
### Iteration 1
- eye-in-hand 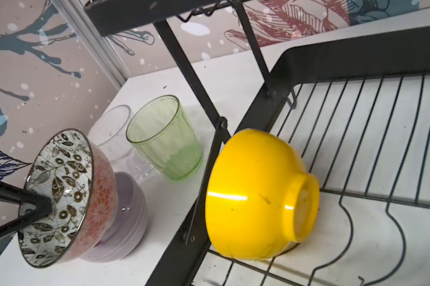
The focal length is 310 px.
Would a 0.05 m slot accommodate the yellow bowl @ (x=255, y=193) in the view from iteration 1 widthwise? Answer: no

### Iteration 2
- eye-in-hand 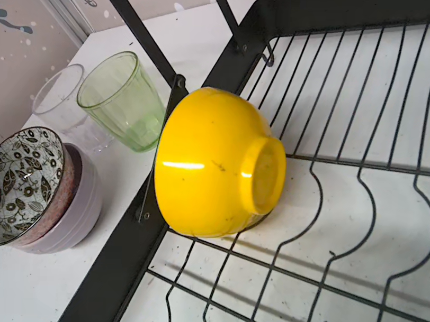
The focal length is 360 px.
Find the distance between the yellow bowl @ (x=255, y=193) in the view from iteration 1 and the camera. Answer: 0.227 m from the camera.

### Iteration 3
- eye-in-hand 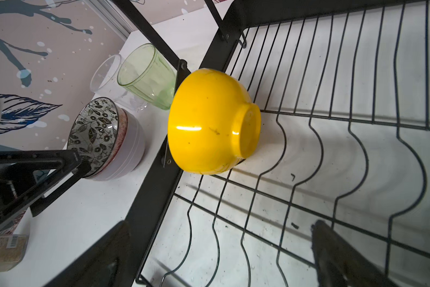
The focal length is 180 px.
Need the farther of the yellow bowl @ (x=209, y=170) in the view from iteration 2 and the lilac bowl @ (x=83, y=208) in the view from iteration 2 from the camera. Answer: The lilac bowl is deeper.
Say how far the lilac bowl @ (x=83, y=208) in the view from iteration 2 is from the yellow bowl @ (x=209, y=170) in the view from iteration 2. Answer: Just about 0.181 m.
